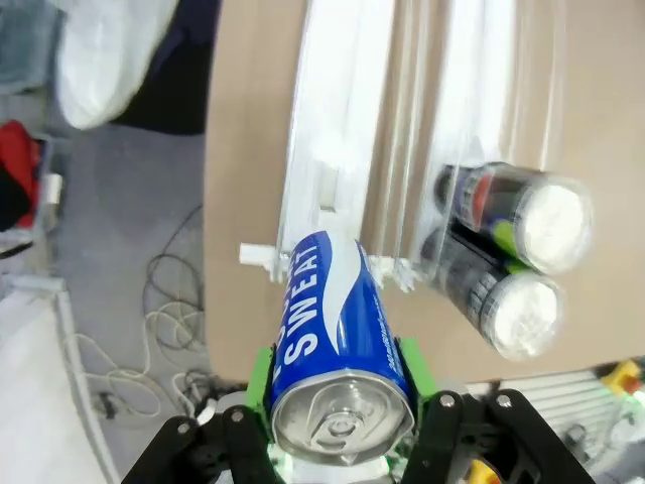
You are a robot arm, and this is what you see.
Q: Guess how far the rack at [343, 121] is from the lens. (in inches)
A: 11.1in
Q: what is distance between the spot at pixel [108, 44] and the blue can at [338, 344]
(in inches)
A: 30.4in
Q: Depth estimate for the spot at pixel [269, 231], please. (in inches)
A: 12.3in
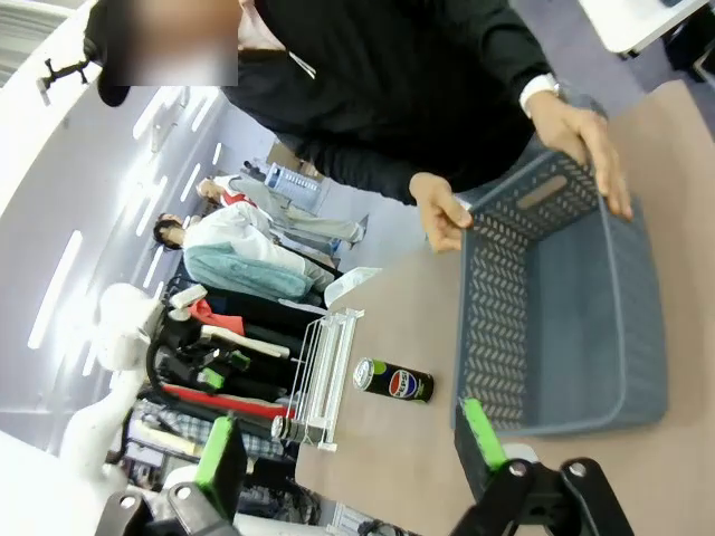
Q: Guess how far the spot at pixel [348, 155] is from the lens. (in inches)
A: 28.5in
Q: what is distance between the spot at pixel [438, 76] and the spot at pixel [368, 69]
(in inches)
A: 4.6in
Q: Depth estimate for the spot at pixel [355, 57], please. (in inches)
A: 21.8in
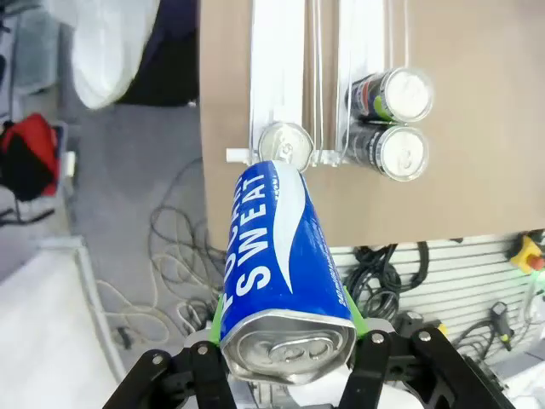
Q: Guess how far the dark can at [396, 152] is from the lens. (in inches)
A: 11.1in
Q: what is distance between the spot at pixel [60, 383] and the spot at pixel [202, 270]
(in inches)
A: 38.0in
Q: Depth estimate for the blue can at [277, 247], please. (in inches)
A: 5.0in
